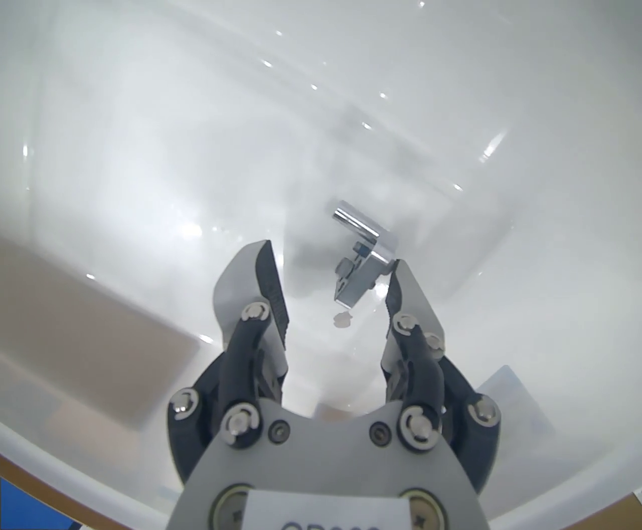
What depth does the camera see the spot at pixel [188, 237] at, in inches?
about 5.5 inches

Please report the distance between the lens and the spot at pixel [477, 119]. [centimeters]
about 10.3 centimeters

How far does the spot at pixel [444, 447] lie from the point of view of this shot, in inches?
about 2.3 inches

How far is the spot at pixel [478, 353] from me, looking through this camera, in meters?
about 0.150 meters

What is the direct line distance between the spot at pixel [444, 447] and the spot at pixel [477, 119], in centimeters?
about 12.7 centimeters

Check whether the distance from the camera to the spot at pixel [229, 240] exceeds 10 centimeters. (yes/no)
yes

